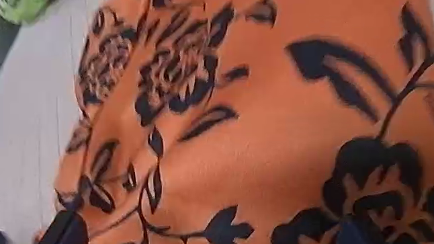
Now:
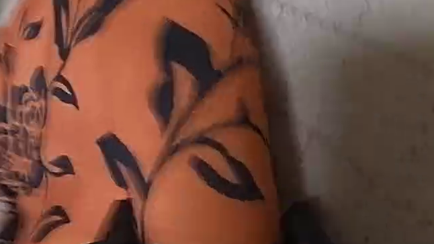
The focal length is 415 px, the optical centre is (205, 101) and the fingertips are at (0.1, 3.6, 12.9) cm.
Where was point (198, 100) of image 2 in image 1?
[427, 63]
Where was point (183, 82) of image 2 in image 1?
[419, 47]
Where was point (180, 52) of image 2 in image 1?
[415, 28]
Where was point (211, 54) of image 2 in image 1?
[428, 40]
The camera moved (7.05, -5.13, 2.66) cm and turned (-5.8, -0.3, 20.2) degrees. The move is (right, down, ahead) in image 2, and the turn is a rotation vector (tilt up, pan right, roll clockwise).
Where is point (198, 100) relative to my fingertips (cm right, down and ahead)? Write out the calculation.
Same point in image 1: (427, 63)
Lens distortion: too large to triangulate
Depth by eye ≈ 11.1 cm
Right of the camera = (x − centre x) × depth ÷ focal length = (198 − 205) × 11.1 ÷ 415 = -0.2 cm
Down from the camera = (y − centre y) × depth ÷ focal length = (100 − 101) × 11.1 ÷ 415 = 0.0 cm
From the fingertips = (right, down, depth) − fingertips = (-0.2, 0.0, 11.1) − (0.1, 3.6, 12.9) = (-0.3, -3.6, -1.8) cm
If I closed now, would that point be between the fingertips? no
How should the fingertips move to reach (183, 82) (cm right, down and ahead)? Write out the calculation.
Same point in image 1: (419, 47)
Lens distortion: too large to triangulate
Depth by eye ≈ 11.3 cm
Right of the camera = (x − centre x) × depth ÷ focal length = (183 − 205) × 11.3 ÷ 415 = -0.6 cm
Down from the camera = (y − centre y) × depth ÷ focal length = (82 − 101) × 11.3 ÷ 415 = -0.5 cm
From the fingertips = (right, down, depth) − fingertips = (-0.6, -0.5, 11.3) − (0.1, 3.6, 12.9) = (-0.7, -4.1, -1.6) cm
If I closed now, would that point be between the fingertips? no
